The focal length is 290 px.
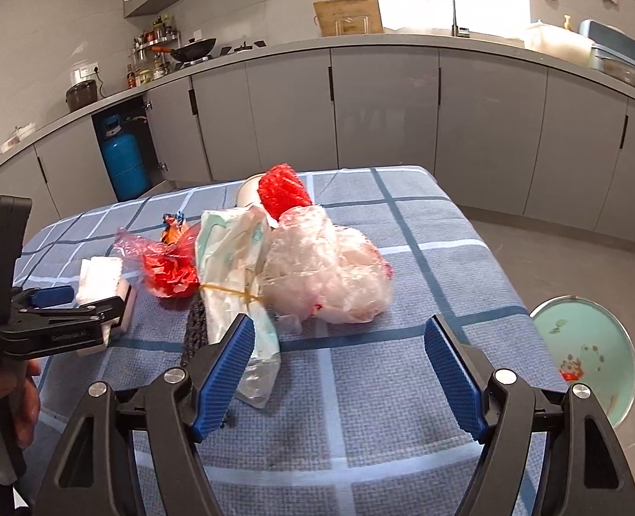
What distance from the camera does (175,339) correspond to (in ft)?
0.76

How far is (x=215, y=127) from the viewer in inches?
54.90

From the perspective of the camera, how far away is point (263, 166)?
4.714 feet

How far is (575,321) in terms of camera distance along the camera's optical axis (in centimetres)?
30.8

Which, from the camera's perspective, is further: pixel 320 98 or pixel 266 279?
pixel 320 98

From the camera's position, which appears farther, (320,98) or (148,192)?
(148,192)

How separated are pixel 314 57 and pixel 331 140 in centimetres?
38.2

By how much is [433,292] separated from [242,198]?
0.744ft

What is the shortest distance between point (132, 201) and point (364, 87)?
0.93 metres

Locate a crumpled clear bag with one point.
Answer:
(333, 270)

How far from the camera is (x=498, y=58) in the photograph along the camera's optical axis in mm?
693

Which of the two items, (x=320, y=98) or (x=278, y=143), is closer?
(x=320, y=98)

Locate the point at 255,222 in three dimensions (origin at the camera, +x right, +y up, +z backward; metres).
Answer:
(-0.048, 0.027, -0.220)

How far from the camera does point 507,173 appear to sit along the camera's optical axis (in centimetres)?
94.8

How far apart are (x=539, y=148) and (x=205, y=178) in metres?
1.75

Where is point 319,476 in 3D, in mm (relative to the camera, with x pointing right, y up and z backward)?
(-2, -131, -137)

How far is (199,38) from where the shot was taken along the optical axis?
1.60m

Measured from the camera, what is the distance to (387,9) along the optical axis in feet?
3.60
